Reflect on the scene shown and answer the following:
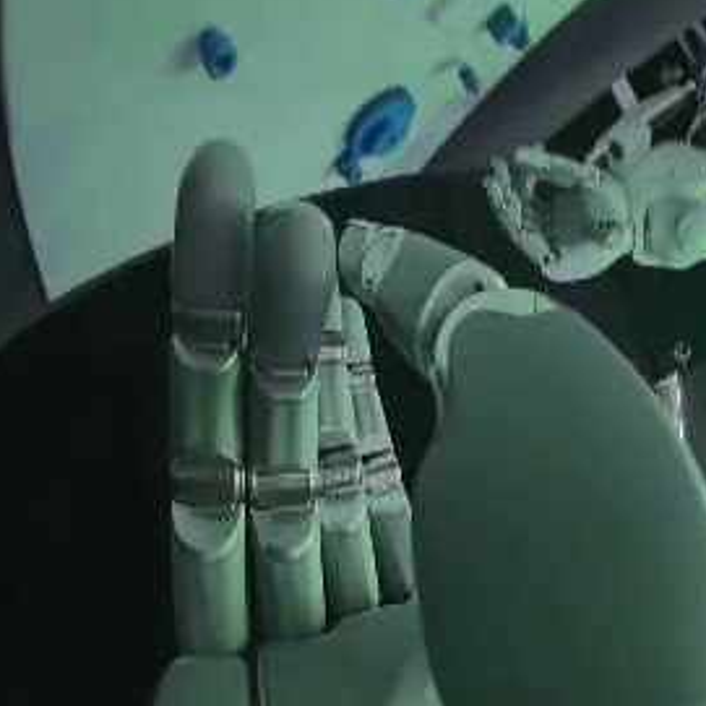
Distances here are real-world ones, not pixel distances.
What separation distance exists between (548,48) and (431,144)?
16.0 cm

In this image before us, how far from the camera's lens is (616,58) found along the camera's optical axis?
0.388 metres

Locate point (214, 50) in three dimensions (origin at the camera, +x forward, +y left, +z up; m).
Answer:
(0.116, 0.057, 0.092)

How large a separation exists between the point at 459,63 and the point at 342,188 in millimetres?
144

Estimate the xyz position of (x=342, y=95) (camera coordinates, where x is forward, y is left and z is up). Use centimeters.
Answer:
(22.2, 1.3, 14.1)

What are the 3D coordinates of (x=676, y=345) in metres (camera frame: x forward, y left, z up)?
(1.915, -2.416, 0.109)

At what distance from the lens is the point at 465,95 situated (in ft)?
1.022

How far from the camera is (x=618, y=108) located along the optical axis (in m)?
1.208

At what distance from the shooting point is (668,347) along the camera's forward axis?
1968mm

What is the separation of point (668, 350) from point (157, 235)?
3.074m

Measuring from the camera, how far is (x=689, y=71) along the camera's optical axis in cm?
83.6

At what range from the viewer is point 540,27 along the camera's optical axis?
0.246 metres

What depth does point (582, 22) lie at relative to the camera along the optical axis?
0.867ft

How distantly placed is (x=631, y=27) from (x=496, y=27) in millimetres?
329

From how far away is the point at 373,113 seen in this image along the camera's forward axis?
0.245 m

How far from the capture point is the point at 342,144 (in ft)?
0.907

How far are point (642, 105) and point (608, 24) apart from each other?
51.76 inches

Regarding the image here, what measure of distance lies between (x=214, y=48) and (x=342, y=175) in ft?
0.596
